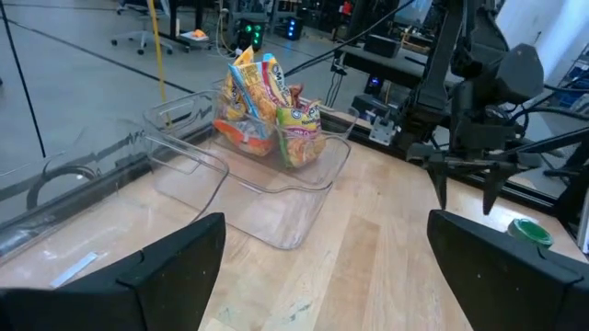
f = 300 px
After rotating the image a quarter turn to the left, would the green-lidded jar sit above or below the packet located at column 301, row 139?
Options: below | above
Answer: above
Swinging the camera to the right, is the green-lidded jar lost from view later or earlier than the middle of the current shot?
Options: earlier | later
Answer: later
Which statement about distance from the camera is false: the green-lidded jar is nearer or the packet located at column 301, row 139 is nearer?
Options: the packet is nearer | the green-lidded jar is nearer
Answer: the packet is nearer
